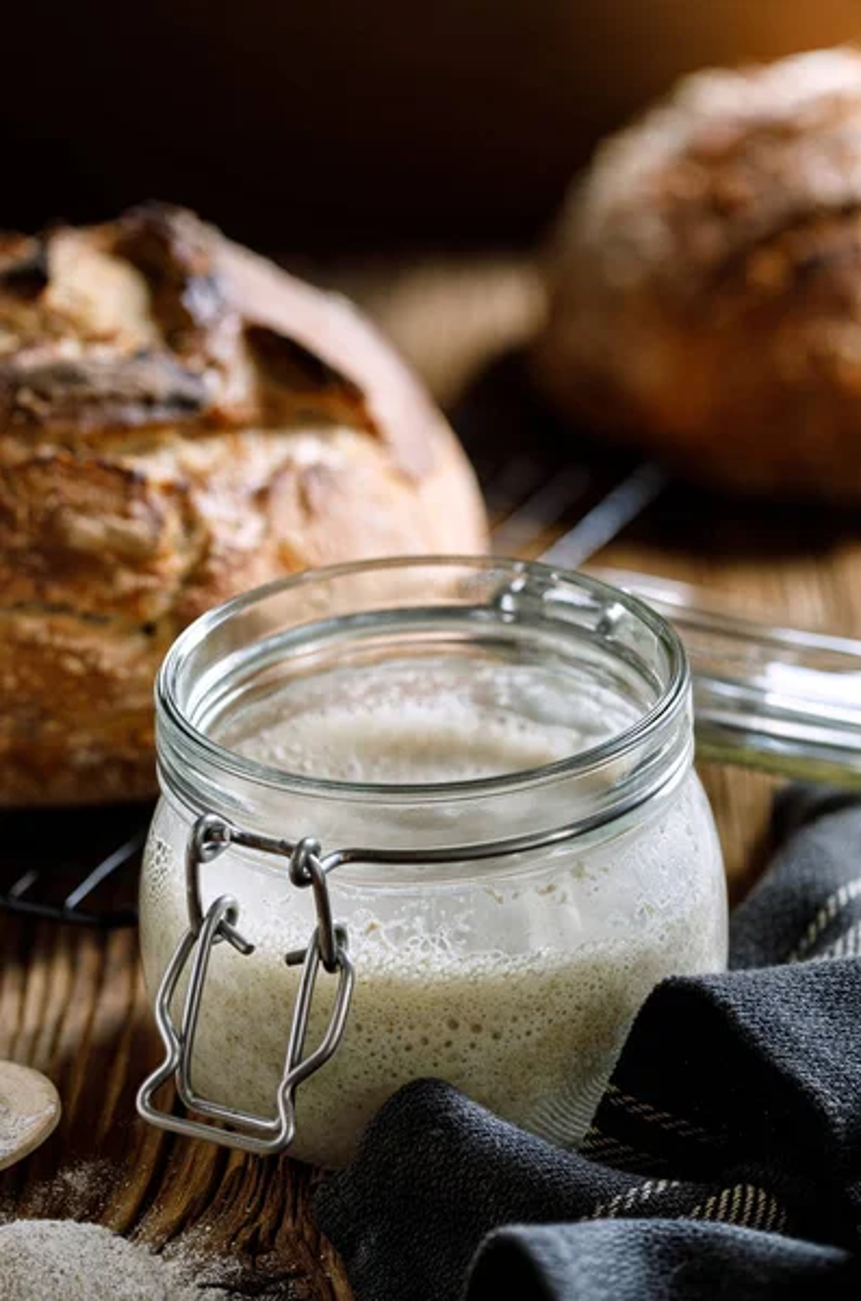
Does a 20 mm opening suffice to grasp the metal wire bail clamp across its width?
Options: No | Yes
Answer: No
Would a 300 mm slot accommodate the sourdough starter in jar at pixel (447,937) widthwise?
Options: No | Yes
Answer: Yes
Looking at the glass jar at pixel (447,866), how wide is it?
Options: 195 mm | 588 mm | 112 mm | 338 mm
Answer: 112 mm
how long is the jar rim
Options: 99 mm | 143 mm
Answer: 99 mm
